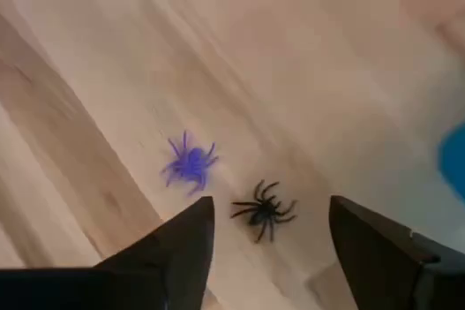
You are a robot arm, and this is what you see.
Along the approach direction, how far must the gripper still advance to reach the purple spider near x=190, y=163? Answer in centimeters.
about 5.0 cm
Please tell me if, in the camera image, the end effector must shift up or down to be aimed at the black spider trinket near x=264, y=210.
down
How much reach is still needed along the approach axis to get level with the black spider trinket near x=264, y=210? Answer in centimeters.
about 3.7 cm
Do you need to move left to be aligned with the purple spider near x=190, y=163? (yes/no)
yes
